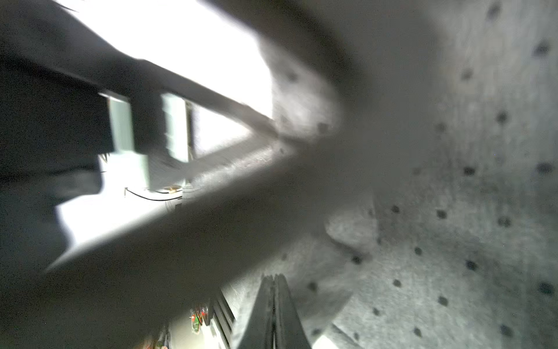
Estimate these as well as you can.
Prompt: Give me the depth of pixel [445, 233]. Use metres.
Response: 0.105 meters

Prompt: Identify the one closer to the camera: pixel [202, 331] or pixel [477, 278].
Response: pixel [477, 278]

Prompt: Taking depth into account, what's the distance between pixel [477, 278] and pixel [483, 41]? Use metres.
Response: 0.107 meters

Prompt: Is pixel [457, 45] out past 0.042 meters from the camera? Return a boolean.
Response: true

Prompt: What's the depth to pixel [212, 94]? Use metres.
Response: 0.116 meters

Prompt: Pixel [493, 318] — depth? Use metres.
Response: 0.090 meters

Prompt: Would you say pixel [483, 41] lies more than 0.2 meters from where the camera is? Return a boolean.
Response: false

